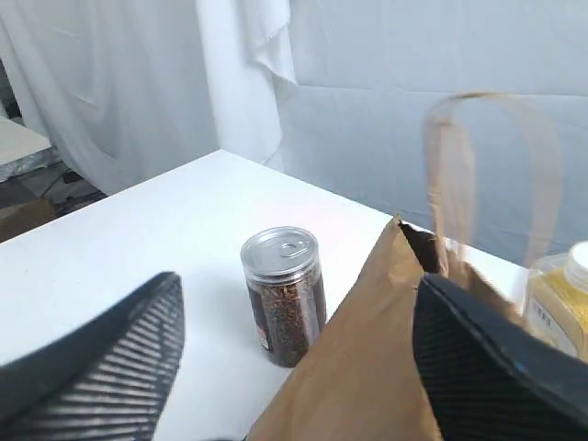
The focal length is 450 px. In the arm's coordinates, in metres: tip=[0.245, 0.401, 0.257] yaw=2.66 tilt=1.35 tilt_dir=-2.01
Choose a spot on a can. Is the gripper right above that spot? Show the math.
Can: at (286, 294)
Going straight down, the gripper lands: below the picture
Offset right in the picture: about -0.034 m
Offset up in the picture: about 0.209 m
Picture right, in the arm's axes = (cos(yaw), sin(yaw)) = (cos(2.66), sin(2.66)) = (-0.886, 0.463)
Picture up, in the arm's axes = (-sin(yaw), cos(yaw)) = (-0.463, -0.886)
Move = offset right * picture right + offset up * picture up = -0.034 * (-0.886, 0.463) + 0.209 * (-0.463, -0.886) = (-0.067, -0.201) m
New position = tip + move = (0.245, 0.401) + (-0.067, -0.201) = (0.178, 0.200) m
Length of the move = sqrt((-0.067)^2 + (-0.201)^2) = 0.212 m
Lined up (within 0.02 m)? 0.212 >= 0.02, so no
